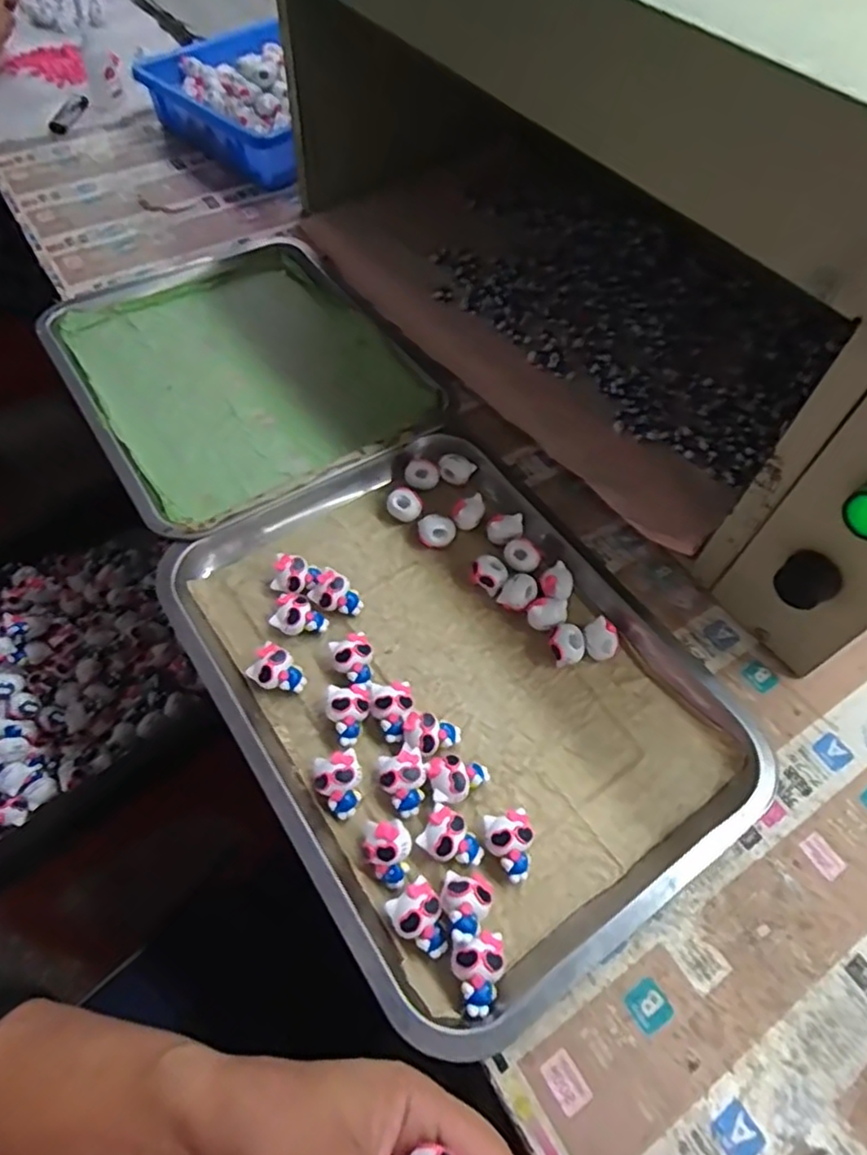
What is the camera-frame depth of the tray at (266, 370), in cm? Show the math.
Edge pixels: (101, 449), (379, 325)
Physical span across the line of sight ≈ 27.0 cm
Span in the image = √((379 − 101)² + (449 − 325)²) = 304 px
Focal length ≈ 650 px
Distance from the camera = focal length × physical span ÷ span in the image = 650 × 27.0 ÷ 304 = 57.7 cm
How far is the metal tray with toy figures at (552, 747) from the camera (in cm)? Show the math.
Edge pixels: (347, 467), (612, 953)
Physical span across the line of sight ≈ 35.1 cm
Span in the image = √((612 − 347)² + (953 − 467)²) = 554 px
Distance from the camera = focal length × physical span ÷ span in the image = 650 × 35.1 ÷ 554 = 41.2 cm
